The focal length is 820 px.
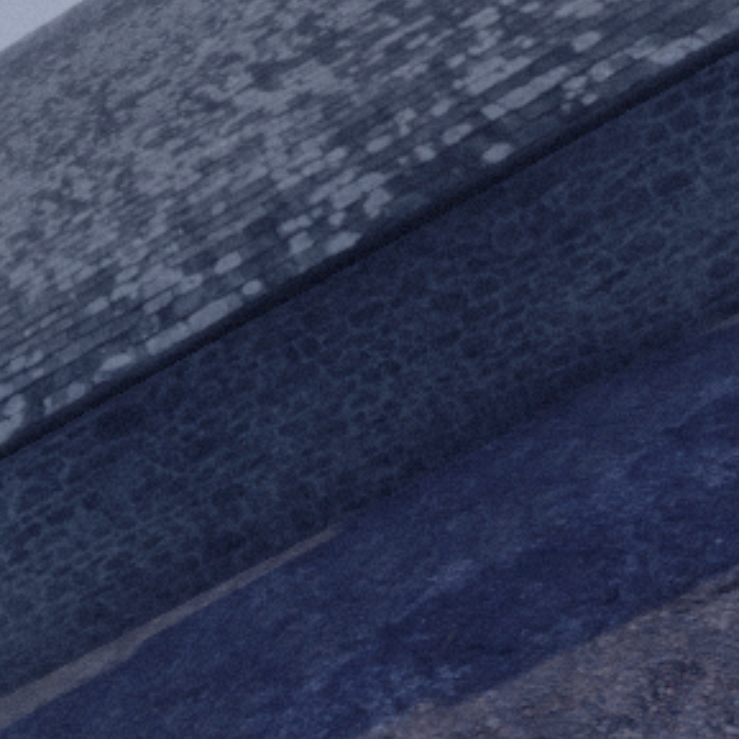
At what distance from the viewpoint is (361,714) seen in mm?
6177

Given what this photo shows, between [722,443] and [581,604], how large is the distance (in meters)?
2.27

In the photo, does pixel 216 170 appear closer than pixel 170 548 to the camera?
No

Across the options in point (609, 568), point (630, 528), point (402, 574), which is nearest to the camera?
point (609, 568)

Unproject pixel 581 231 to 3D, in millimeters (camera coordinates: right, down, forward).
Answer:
(2360, -1608, 10154)

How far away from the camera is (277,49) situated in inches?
484

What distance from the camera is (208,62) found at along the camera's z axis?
12.7m

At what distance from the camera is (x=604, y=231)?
10.2m

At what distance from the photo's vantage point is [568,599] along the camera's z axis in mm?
6447

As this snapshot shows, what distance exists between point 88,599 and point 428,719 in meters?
5.67

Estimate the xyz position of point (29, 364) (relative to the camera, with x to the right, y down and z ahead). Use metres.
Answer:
(-4.38, -0.07, 9.90)

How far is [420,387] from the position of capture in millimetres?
10120

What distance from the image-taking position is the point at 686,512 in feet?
22.6

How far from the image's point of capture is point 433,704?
234 inches

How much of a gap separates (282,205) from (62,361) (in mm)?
3398

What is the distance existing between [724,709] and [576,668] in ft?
3.32

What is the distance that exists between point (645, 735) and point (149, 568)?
21.7ft

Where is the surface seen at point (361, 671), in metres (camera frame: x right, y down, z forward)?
(-0.11, 2.46, 6.74)

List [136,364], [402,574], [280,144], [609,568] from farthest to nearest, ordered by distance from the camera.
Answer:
[280,144] → [136,364] → [402,574] → [609,568]

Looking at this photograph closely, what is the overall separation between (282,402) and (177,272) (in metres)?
2.14

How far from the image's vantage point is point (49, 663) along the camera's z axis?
32.4ft

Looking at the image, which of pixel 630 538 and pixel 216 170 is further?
pixel 216 170

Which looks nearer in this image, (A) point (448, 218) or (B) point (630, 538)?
(B) point (630, 538)
